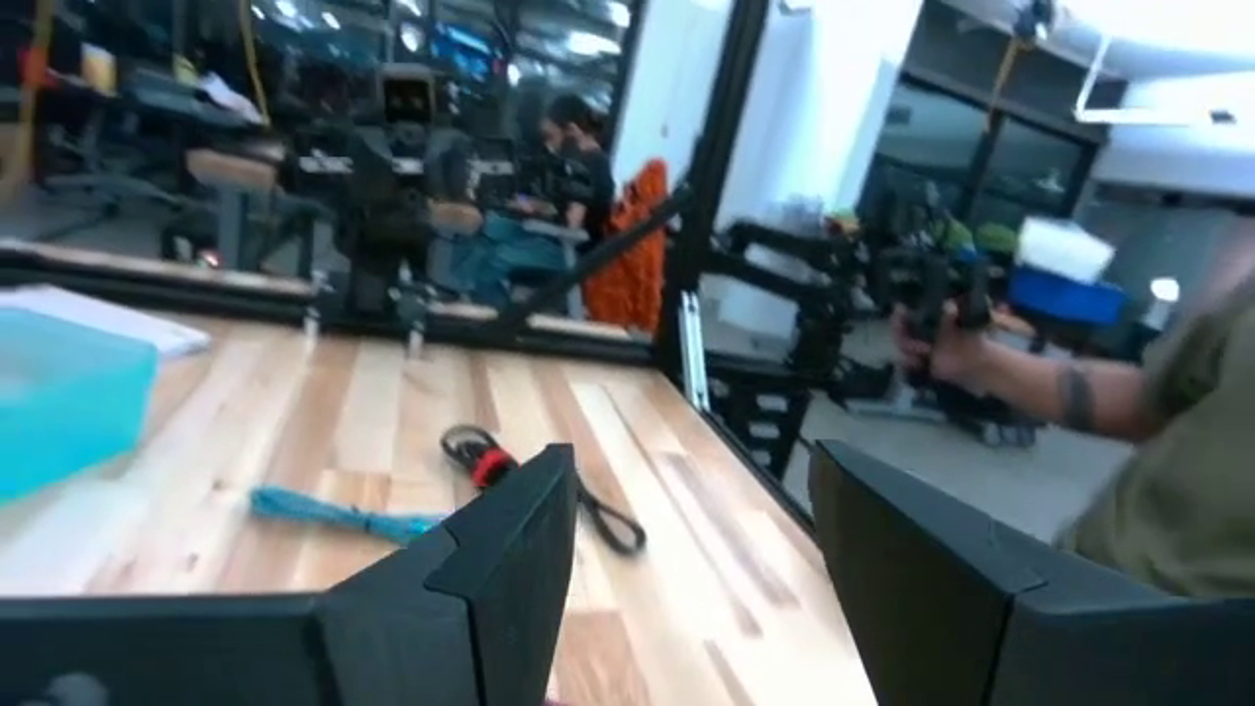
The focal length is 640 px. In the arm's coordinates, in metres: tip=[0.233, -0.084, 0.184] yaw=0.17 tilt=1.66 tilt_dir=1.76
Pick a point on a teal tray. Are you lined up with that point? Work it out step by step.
Teal tray: pixel (63, 428)
Where the gripper would land, going straight down: below the image
Error right in the image ~ -0.305 m
Error up in the image ~ 0.230 m
Image right, in the arm's axes = (cos(yaw), sin(yaw)) = (cos(0.17), sin(0.17)) = (0.986, 0.169)
Image up, in the arm's axes = (-sin(yaw), cos(yaw)) = (-0.169, 0.986)
Move = error right * image right + error up * image up = -0.305 * (0.986, 0.169) + 0.230 * (-0.169, 0.986) = (-0.340, 0.175) m
New position = tip + move = (0.233, -0.084) + (-0.340, 0.175) = (-0.107, 0.091) m
Length of the move = sqrt((-0.340)**2 + 0.175**2) = 0.382 m
Lined up (within 0.02 m)? 0.382 >= 0.02, so no
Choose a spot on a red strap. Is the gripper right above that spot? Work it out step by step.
Red strap: pixel (495, 457)
Where the gripper would land, going straight down: below the image
Error right in the image ~ -0.075 m
Error up in the image ~ 0.320 m
Image right, in the arm's axes = (cos(yaw), sin(yaw)) = (cos(0.17), sin(0.17)) = (0.986, 0.169)
Image up, in the arm's axes = (-sin(yaw), cos(yaw)) = (-0.169, 0.986)
Move = error right * image right + error up * image up = -0.075 * (0.986, 0.169) + 0.320 * (-0.169, 0.986) = (-0.128, 0.303) m
New position = tip + move = (0.233, -0.084) + (-0.128, 0.303) = (0.105, 0.219) m
Length of the move = sqrt((-0.128)**2 + 0.303**2) = 0.329 m
Lined up (within 0.02 m)? 0.329 >= 0.02, so no
